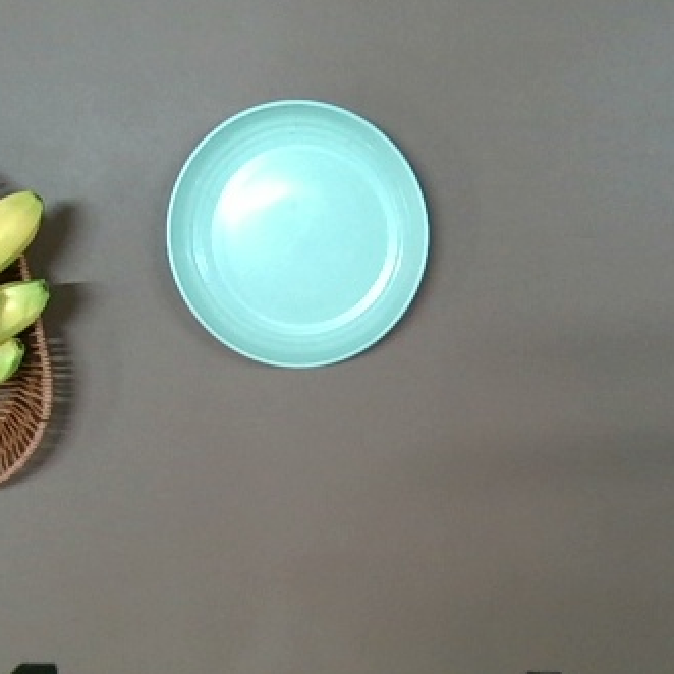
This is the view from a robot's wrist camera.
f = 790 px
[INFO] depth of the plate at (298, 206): 61.3 cm.
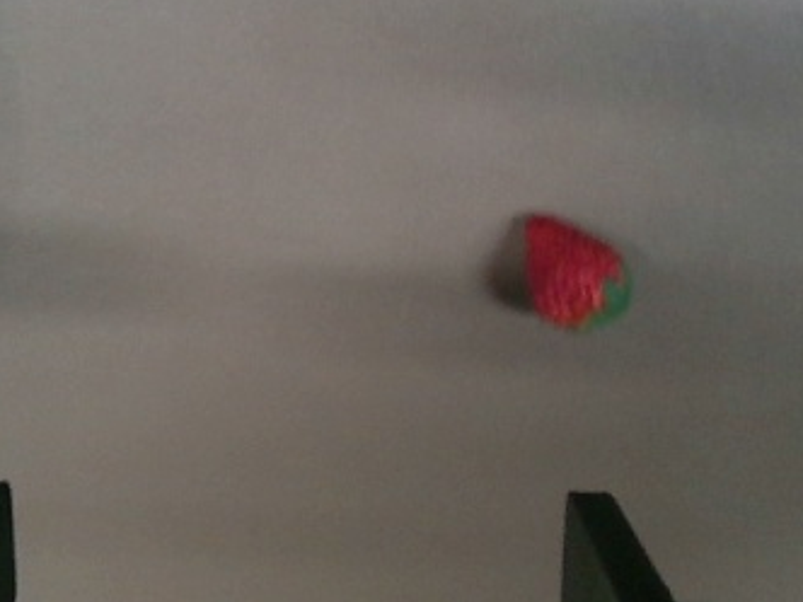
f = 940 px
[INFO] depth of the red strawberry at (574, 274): 28.4 cm.
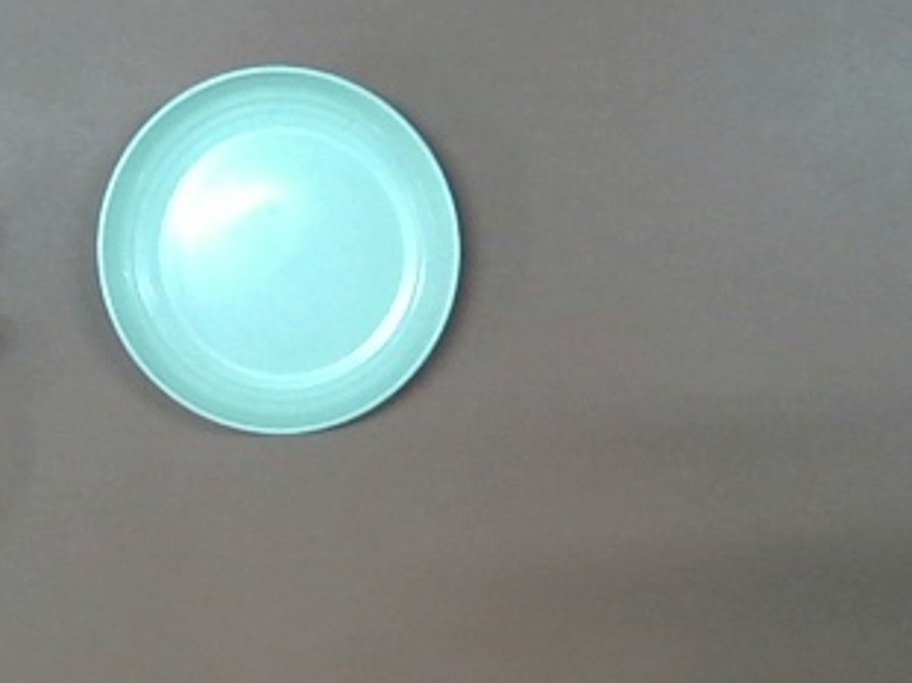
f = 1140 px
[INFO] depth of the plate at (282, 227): 64.0 cm.
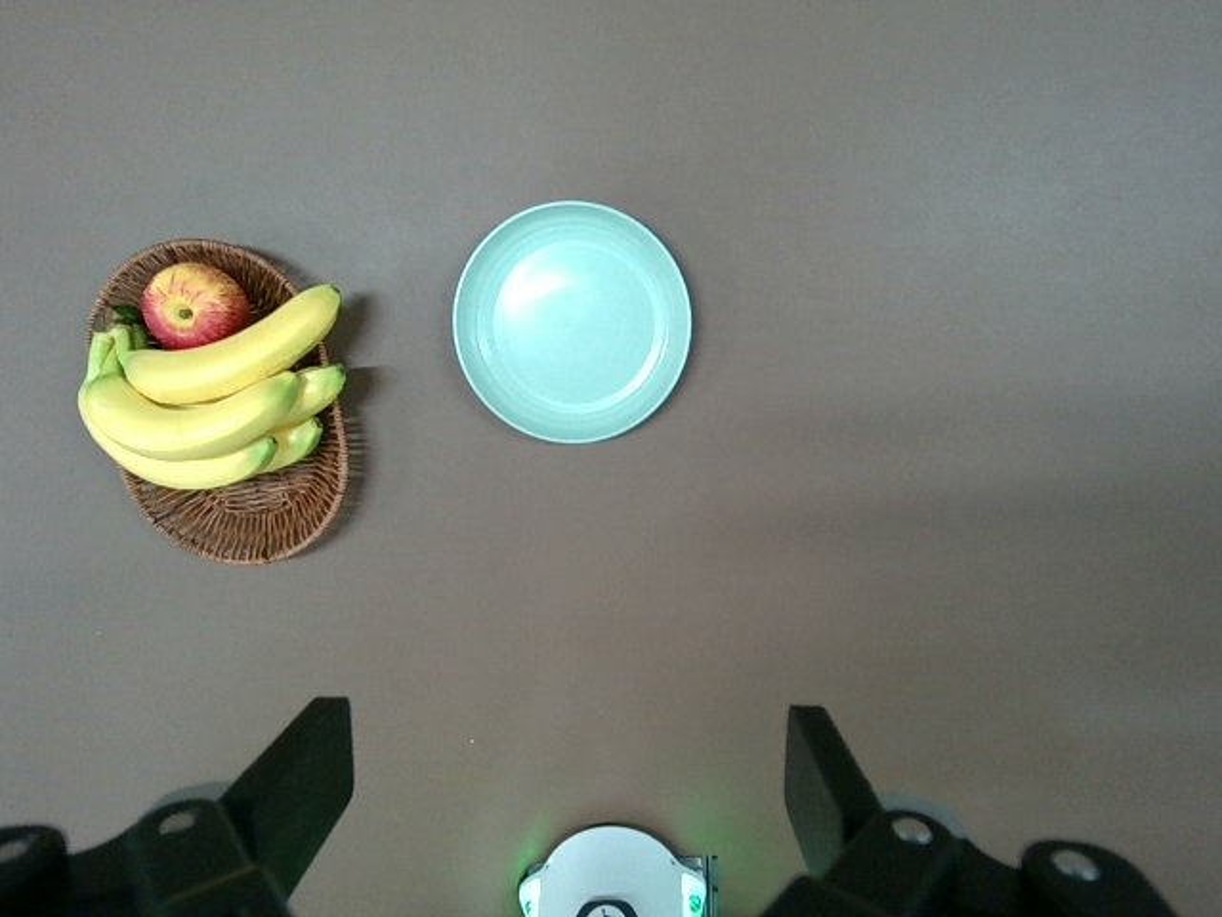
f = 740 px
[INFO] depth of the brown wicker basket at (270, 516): 67.0 cm.
